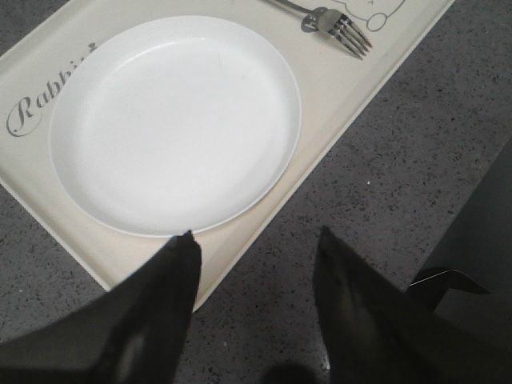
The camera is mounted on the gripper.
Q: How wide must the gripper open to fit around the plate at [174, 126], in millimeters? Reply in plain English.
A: The width of the plate at [174, 126] is 184 millimeters.
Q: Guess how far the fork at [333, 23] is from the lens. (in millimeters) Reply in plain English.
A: The estimated depth of the fork at [333, 23] from the camera is 323 millimeters.
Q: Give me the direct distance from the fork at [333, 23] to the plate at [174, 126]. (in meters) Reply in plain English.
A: As the crow flies, the fork at [333, 23] to the plate at [174, 126] is 0.154 meters.
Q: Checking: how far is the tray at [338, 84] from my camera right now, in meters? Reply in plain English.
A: Looking through the camera, the tray at [338, 84] is about 0.308 meters away.
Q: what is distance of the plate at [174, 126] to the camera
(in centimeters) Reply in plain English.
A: In camera coordinates, the plate at [174, 126] has a depth of 30.4 centimeters.
